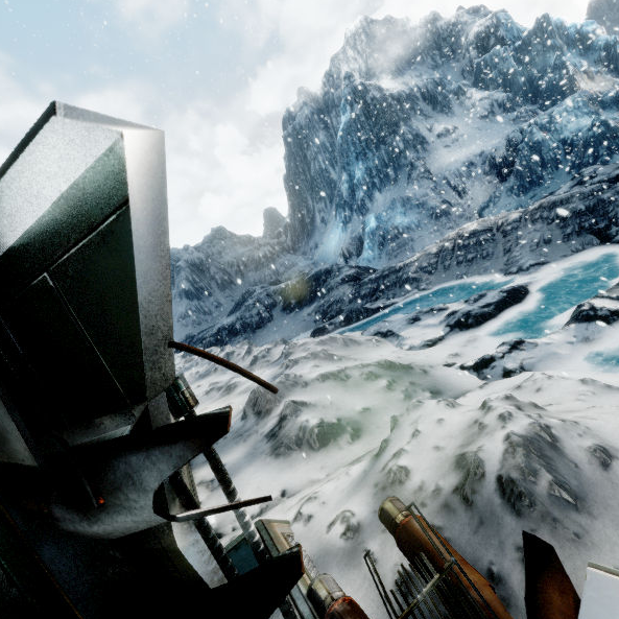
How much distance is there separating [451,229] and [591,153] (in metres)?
8.40

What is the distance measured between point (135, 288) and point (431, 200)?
2790 cm

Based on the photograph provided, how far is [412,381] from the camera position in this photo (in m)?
6.33

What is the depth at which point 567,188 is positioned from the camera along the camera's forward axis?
57.4 ft

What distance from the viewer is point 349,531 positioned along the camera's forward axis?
304 centimetres

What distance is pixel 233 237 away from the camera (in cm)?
4344

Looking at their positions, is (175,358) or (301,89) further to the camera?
(301,89)

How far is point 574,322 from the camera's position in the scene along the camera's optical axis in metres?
6.27

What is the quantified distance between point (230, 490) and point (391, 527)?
2.02 metres

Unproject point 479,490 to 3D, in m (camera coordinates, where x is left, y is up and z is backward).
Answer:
(-1.39, -1.47, -2.70)

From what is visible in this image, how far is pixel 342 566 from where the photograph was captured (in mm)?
2829

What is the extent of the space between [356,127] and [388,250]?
18.6 m

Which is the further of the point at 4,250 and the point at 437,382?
the point at 437,382

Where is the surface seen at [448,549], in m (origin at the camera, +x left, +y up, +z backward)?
(-0.94, -1.63, -2.24)

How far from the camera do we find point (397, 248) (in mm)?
24646

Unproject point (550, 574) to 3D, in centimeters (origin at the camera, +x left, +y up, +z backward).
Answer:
(-141, -155, -193)

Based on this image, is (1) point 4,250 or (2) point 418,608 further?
(2) point 418,608

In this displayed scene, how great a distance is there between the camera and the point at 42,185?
82cm

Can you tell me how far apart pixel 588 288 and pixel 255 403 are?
8.47 meters

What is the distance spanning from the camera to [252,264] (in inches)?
1489

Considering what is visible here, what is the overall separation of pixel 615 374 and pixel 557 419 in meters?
2.80

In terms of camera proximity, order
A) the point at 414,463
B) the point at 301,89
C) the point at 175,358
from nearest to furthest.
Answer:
the point at 414,463
the point at 175,358
the point at 301,89

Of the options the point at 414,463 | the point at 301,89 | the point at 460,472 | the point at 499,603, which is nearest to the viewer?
the point at 499,603
